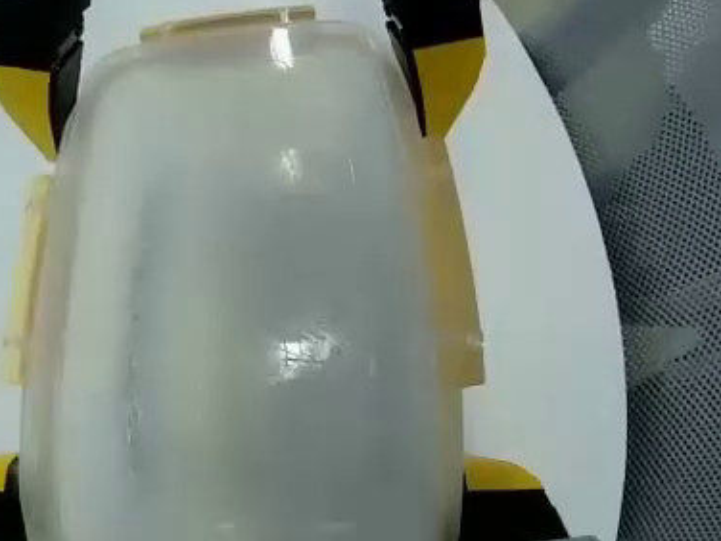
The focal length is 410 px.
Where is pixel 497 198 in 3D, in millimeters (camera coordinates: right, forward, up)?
(68, 188, 34)

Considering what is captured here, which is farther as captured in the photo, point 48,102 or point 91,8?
point 91,8

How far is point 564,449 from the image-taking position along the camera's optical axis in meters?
0.155

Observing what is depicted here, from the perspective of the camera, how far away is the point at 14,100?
7.5cm

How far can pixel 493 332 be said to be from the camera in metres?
0.168

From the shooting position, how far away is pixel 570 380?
0.165 metres

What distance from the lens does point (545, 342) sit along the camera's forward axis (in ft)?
0.554

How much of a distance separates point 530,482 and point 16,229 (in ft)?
0.822

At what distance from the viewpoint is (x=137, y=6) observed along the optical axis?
22.0 cm

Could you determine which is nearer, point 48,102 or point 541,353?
point 48,102

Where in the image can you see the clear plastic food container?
(246,344)

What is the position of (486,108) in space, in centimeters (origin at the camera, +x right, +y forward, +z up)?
(7.4, 20.6, 8.7)

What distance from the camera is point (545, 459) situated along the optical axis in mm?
153

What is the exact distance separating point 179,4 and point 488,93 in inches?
8.38

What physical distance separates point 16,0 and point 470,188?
0.189 metres

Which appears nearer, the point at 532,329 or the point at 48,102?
the point at 48,102

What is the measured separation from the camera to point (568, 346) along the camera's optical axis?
0.170 metres

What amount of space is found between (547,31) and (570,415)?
229 millimetres
